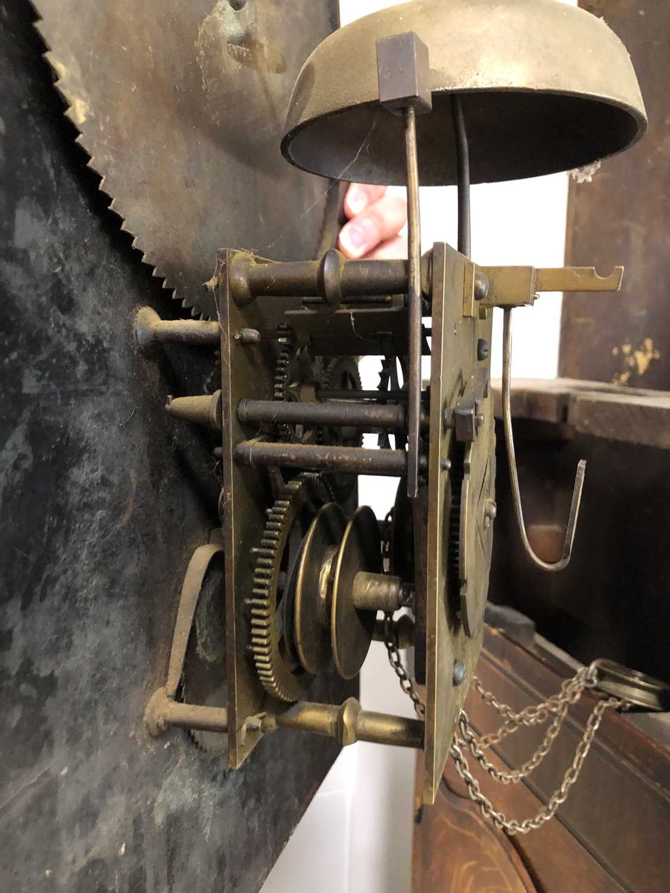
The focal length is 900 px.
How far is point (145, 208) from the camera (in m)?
0.252
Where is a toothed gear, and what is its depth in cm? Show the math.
Position in the image: (268, 587)
Opposite edges: (271, 696), (295, 478)
Size in pixels = √((295 − 271)² + (696 − 478)²) = 219 px
Actual size ≈ 6.4 cm
Depth = focal length × actual size / size in pixels = 900 × 6.4 / 219 = 26.3 cm
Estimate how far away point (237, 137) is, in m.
0.298
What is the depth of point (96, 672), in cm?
25.2
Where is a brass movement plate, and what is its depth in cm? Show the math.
Position in the image: (439, 511)
Opposite edges: (430, 801), (457, 252)
Size in pixels = √((457 − 430)² + (801 − 252)²) = 550 px
Actual size ≈ 14.7 cm
Depth = focal length × actual size / size in pixels = 900 × 14.7 / 550 = 24.1 cm
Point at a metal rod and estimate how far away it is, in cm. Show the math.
Position in the image: (414, 303)
Opposite edges: (412, 108), (414, 496)
Size in pixels = √((414 − 412)² + (496 − 108)²) = 388 px
Actual size ≈ 9.7 cm
Depth = focal length × actual size / size in pixels = 900 × 9.7 / 388 = 22.5 cm
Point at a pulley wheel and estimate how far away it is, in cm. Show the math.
Position in the image: (343, 607)
Opposite edges: (345, 677), (362, 505)
Size in pixels = √((362 − 345)² + (677 − 505)²) = 173 px
Actual size ≈ 5.3 cm
Depth = focal length × actual size / size in pixels = 900 × 5.3 / 173 = 27.6 cm
